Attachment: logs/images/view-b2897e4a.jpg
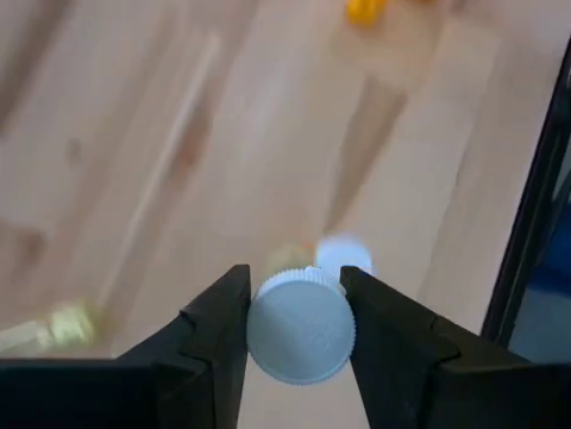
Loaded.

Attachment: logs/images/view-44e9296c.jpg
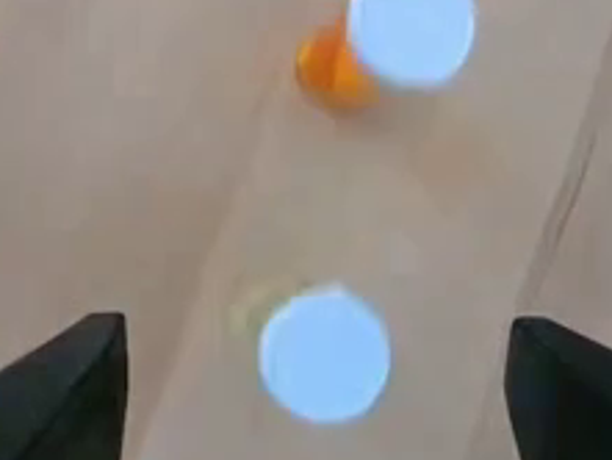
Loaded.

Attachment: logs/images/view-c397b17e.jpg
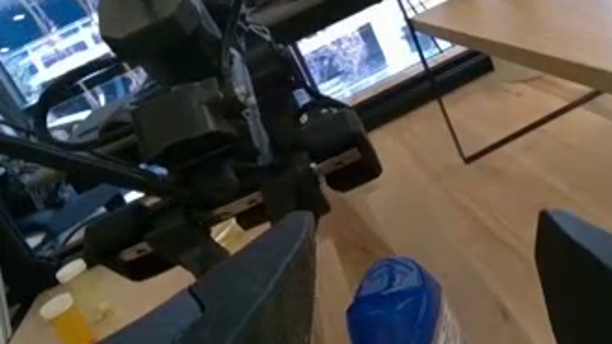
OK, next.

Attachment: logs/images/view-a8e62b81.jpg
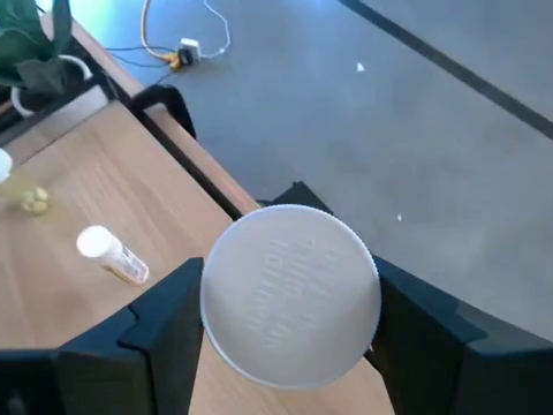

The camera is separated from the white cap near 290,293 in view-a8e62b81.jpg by 95mm.
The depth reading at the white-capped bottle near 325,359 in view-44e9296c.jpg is 185mm.
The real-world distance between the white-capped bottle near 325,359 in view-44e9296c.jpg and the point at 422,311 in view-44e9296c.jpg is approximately 84mm.
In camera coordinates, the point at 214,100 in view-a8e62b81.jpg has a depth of 1538mm.
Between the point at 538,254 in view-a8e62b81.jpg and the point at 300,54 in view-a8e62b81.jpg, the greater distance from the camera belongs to the point at 300,54 in view-a8e62b81.jpg.
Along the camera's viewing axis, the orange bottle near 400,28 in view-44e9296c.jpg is 188mm out.
